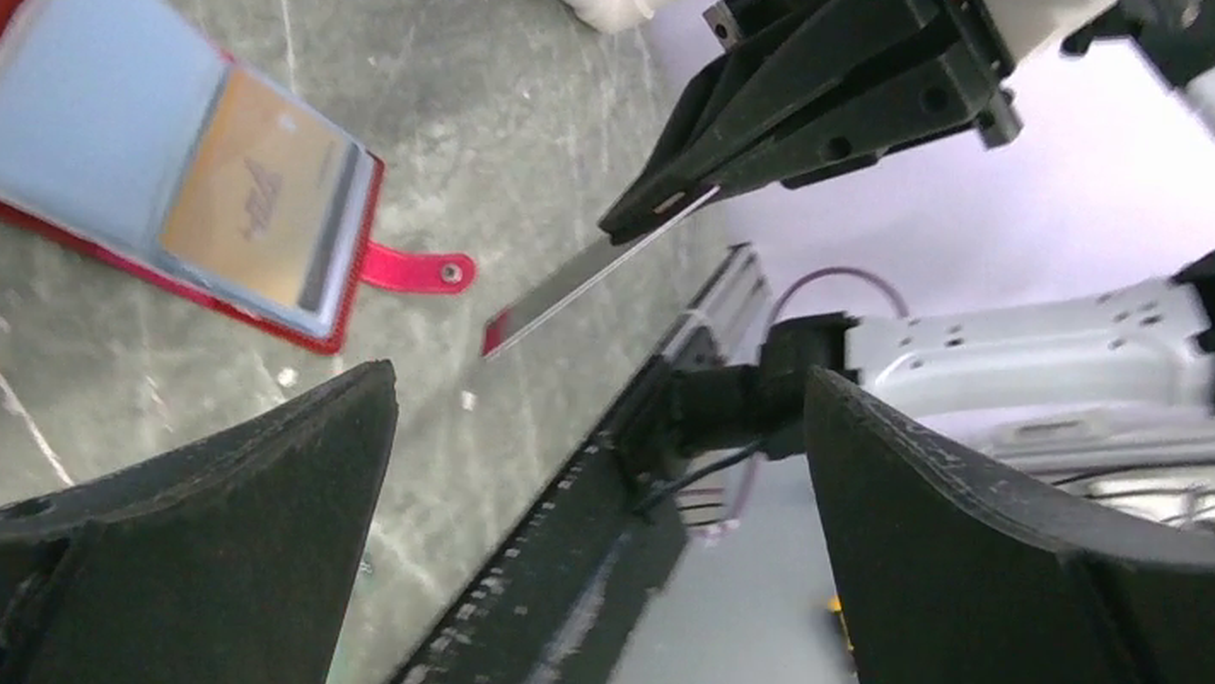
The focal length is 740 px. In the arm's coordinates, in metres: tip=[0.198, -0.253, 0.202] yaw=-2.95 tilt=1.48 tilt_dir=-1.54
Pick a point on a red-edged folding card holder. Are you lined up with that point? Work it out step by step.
Red-edged folding card holder: at (391, 270)
Going straight down, the gripper lands at: (101, 485)
Error right in the picture ≈ 0.087 m
Error up in the picture ≈ 0.121 m
Picture right, in the arm's axes = (cos(yaw), sin(yaw)) = (cos(-2.95), sin(-2.95)) = (-0.982, -0.190)
Picture up, in the arm's axes = (-sin(yaw), cos(yaw)) = (0.190, -0.982)
Move = error right * picture right + error up * picture up = 0.087 * (-0.982, -0.190) + 0.121 * (0.190, -0.982) = (-0.062, -0.135) m
Goal = tip + move = (0.198, -0.253) + (-0.062, -0.135) = (0.136, -0.388) m
Distance to move = sqrt((-0.062)^2 + (-0.135)^2) = 0.149 m
Lined up (within 0.02 m)? 0.149 >= 0.02, so no
